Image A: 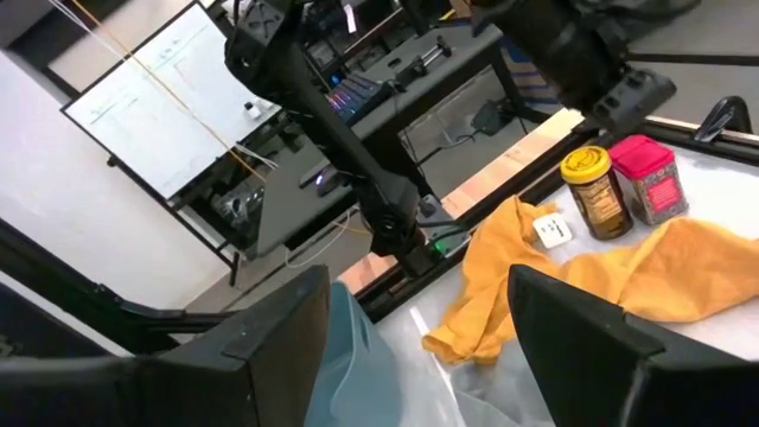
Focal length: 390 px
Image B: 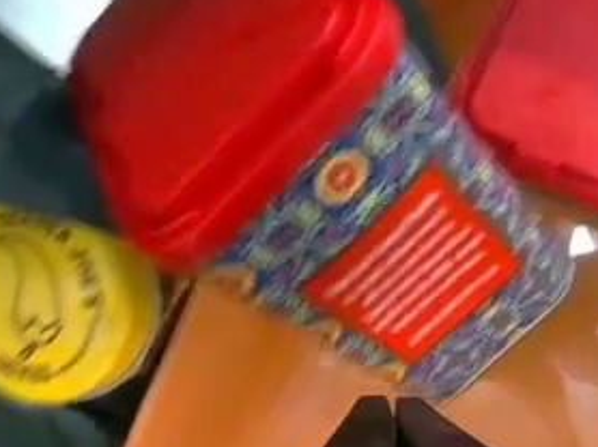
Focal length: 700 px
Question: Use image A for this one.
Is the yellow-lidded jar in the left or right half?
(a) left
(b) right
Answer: (b)

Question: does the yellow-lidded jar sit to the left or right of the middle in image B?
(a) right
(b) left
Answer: (b)

